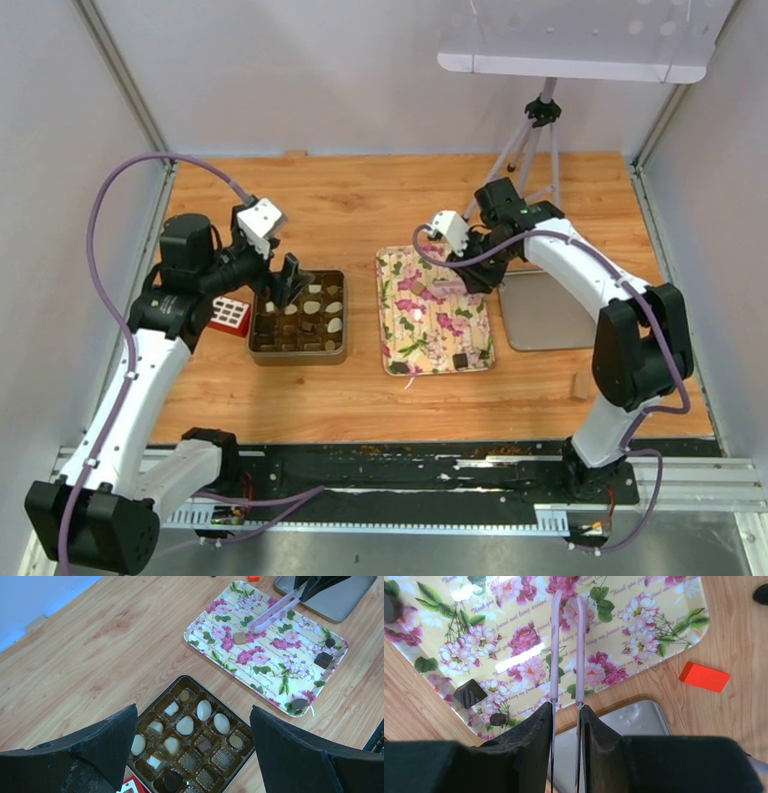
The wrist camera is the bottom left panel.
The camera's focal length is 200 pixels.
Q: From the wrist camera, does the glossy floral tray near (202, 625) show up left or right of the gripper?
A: right
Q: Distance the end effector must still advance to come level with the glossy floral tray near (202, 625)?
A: 12.3 inches
